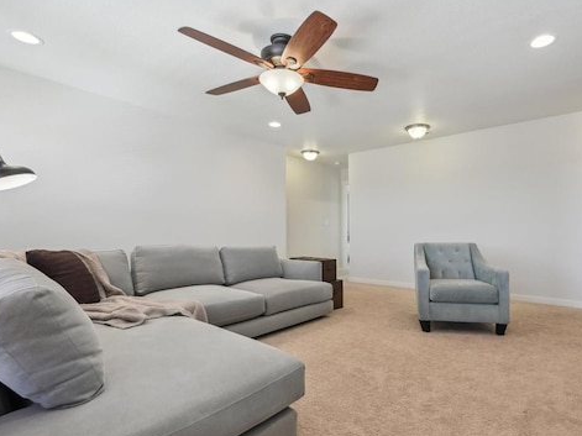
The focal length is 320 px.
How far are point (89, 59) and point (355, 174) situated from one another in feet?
13.8

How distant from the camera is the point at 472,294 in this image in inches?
109

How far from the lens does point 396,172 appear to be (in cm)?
539

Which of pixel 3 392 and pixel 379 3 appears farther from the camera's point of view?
pixel 379 3

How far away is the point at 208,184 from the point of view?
4596 mm

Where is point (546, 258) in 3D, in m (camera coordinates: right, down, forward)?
(3.33, 0.53, 3.76)

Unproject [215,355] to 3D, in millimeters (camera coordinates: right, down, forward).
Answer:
(-318, 604, 1437)

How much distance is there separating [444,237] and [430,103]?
2.20 m

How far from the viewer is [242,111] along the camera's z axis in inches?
159

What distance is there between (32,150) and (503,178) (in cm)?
541

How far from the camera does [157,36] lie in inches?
100

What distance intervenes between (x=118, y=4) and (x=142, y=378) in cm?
222

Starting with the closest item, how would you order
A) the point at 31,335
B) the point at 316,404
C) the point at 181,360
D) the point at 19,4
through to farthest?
the point at 31,335 < the point at 181,360 < the point at 316,404 < the point at 19,4

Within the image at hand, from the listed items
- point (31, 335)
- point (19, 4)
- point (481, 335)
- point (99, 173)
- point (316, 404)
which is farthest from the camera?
point (99, 173)

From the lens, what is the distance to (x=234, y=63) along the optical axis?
2830mm

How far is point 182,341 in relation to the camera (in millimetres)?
1629

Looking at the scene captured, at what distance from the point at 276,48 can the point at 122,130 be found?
2394 mm

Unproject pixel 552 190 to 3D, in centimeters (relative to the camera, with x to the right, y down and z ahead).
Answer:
(337, -35, 373)

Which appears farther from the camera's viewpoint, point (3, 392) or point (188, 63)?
point (188, 63)

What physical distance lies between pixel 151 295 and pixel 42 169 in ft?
5.48

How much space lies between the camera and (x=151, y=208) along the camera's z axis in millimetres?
4064

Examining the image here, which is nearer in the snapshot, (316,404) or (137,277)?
(316,404)

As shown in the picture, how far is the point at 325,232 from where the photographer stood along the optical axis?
707 cm
